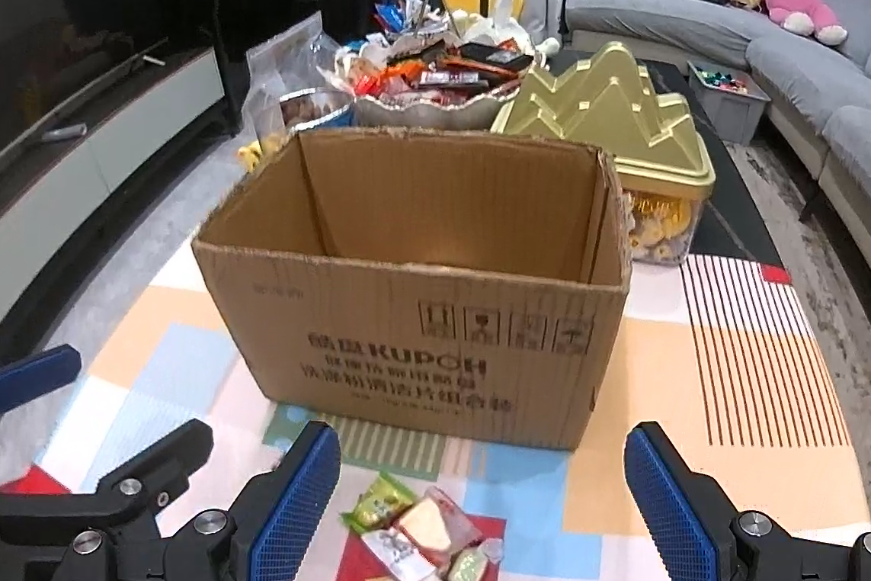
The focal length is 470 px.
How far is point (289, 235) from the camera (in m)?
0.34
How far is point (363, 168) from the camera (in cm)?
33.6
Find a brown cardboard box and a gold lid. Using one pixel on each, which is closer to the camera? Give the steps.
Brown cardboard box: pixel (422, 280), depth ≈ 20.7 cm
Gold lid: pixel (609, 104), depth ≈ 36.0 cm
Depths: 20.7 < 36.0
Closer: brown cardboard box
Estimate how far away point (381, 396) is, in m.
0.28
